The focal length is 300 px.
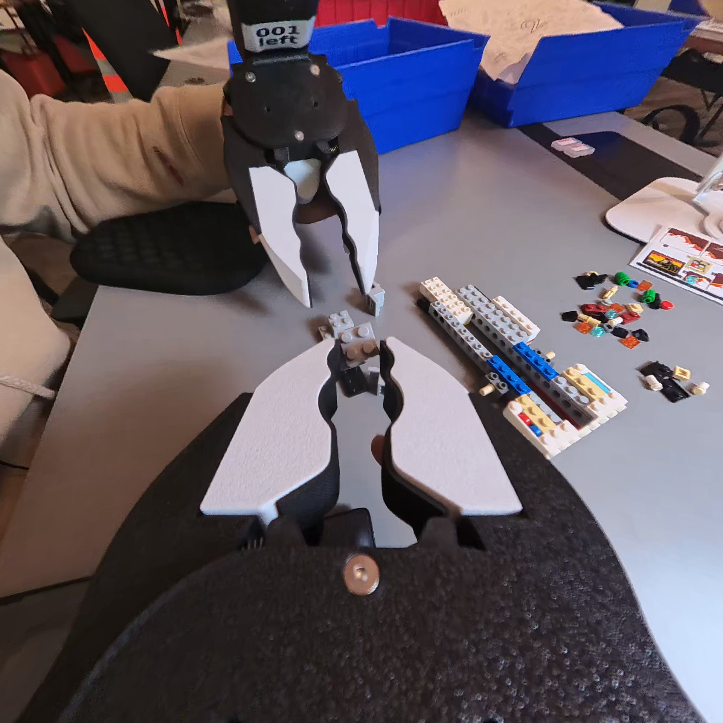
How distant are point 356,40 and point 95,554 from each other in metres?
0.708

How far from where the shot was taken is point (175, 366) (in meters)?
0.225

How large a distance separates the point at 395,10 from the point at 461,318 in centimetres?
69.9

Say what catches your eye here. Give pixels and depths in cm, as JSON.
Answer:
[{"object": "black plate", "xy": [352, 381], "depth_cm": 21.2}, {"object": "light grey brick", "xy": [358, 344], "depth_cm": 13.9}, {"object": "build", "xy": [520, 360], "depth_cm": 21.2}, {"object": "black chair", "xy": [164, 250], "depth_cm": 27.6}, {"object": "sticker sheet", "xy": [684, 266], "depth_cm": 27.6}]

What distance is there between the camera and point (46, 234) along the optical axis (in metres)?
0.320

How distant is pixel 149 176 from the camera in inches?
11.23

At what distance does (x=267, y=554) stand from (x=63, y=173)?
402 mm

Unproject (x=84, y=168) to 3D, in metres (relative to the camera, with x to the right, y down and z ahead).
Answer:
(-0.254, -0.177, 0.279)

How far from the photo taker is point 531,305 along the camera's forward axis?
0.839ft

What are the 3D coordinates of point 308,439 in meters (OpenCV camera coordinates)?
(-0.014, 0.020, 0.079)

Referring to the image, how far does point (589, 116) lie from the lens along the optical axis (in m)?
0.503

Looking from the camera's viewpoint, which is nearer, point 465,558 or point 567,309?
point 465,558

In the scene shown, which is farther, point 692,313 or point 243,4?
point 692,313

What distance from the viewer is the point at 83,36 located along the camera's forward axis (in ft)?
10.365

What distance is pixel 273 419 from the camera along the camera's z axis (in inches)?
3.35

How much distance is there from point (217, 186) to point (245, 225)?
1.84 inches

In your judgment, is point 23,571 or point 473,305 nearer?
point 23,571

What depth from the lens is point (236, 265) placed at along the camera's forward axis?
268mm
